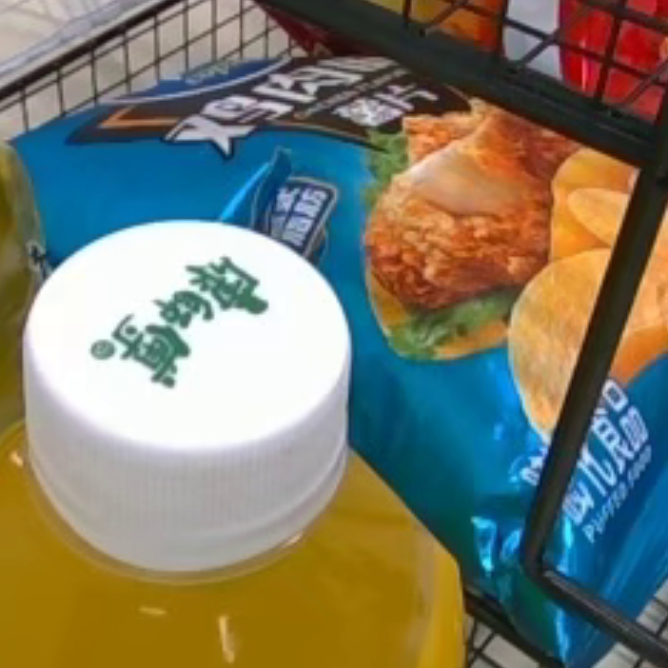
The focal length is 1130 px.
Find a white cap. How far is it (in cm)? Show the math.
Position in the image: (184, 346)
Edges: (186, 224), (186, 572)
Apparent size = 572 - 224 = 348 px
Actual size ~ 3.3 cm
Depth = focal length * actual size / apparent size = 1130 * 3.3 / 348 = 10.7 cm
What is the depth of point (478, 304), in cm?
20.6
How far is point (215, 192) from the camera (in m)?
0.229
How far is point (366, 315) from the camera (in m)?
0.211
